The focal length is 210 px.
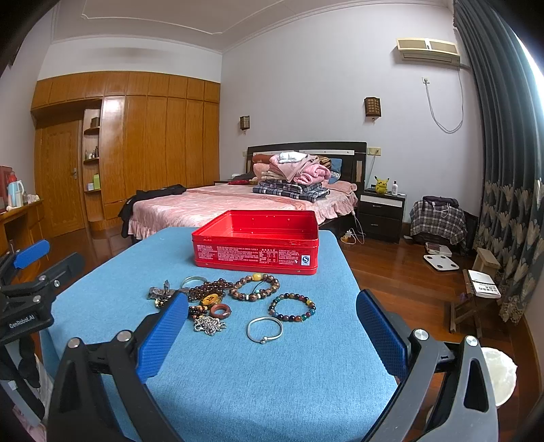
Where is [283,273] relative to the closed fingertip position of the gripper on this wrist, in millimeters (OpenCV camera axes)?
(19, 39, 250)

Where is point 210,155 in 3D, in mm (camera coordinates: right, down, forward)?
(-1191, -1495, 3756)

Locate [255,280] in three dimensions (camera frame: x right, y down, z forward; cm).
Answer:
(-2.8, 8.3, 35.3)

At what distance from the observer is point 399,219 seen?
5.898 feet

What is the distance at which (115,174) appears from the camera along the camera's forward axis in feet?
7.93

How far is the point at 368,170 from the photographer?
7.374 feet

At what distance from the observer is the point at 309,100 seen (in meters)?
2.46

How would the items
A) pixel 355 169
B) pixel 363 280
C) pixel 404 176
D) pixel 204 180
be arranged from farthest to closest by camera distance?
pixel 204 180, pixel 355 169, pixel 404 176, pixel 363 280

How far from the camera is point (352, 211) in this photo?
207.3cm

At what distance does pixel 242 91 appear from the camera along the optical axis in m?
3.14

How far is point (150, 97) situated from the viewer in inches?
97.18

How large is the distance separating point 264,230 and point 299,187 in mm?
1038

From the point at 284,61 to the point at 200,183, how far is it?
2658 millimetres

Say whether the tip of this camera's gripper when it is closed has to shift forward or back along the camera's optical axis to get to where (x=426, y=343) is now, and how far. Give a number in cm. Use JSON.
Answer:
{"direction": "back", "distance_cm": 7.5}

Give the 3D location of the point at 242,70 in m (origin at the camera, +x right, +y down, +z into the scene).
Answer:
(-0.550, -2.989, 3.004)

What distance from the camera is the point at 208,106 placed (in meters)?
3.40

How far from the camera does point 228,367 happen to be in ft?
0.60

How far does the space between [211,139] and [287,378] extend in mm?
4184

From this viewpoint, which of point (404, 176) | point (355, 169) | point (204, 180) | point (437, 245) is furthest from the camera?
point (204, 180)

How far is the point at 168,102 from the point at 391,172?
3585 millimetres

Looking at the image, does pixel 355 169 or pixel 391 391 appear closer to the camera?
pixel 391 391

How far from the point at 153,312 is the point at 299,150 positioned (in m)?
2.85

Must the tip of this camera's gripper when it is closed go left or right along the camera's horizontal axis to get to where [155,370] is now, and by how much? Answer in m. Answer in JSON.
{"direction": "left", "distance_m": 0.049}

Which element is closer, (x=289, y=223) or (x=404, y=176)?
(x=289, y=223)

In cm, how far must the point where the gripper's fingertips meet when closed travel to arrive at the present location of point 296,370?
11.8

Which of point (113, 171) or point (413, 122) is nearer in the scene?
point (413, 122)

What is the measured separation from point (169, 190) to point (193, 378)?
211.1 centimetres
